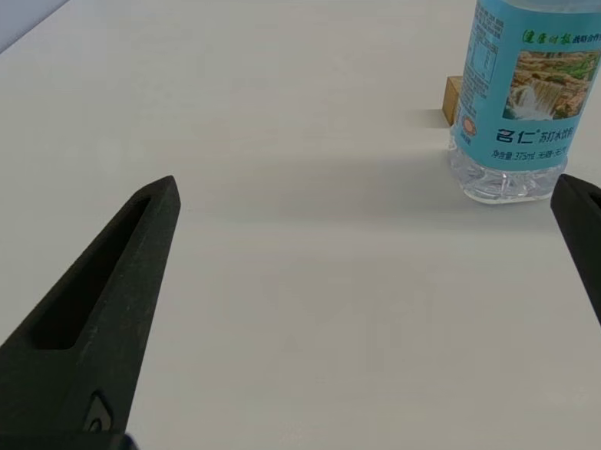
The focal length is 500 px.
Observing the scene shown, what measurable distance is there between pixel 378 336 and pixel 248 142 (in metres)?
0.17

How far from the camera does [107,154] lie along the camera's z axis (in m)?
0.32

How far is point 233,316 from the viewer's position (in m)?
0.22

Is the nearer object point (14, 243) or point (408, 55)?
point (14, 243)

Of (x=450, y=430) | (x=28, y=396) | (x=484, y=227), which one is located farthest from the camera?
(x=484, y=227)

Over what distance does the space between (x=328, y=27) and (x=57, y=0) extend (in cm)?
28.8

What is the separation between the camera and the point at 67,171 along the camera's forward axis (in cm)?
30.8

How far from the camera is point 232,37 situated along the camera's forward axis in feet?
1.49

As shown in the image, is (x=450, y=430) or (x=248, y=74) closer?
(x=450, y=430)

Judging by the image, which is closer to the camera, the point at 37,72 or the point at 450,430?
the point at 450,430

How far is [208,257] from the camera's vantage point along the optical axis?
9.84 inches

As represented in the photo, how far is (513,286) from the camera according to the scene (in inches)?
8.95

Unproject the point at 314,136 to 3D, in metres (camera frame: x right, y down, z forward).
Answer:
(0.010, -0.059, 0.329)

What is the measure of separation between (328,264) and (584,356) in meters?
0.12

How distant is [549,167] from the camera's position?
255mm

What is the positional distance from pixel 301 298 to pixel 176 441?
3.05 inches

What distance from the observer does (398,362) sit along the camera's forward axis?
0.659 feet

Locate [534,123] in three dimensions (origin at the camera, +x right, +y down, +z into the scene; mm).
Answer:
(115, -50, 233)

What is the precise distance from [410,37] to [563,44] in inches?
10.20

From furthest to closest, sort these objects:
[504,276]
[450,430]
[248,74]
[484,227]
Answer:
[248,74], [484,227], [504,276], [450,430]

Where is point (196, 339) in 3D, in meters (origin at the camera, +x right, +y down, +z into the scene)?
(-0.044, 0.049, 0.214)

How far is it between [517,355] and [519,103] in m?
0.12

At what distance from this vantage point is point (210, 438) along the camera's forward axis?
0.18 meters
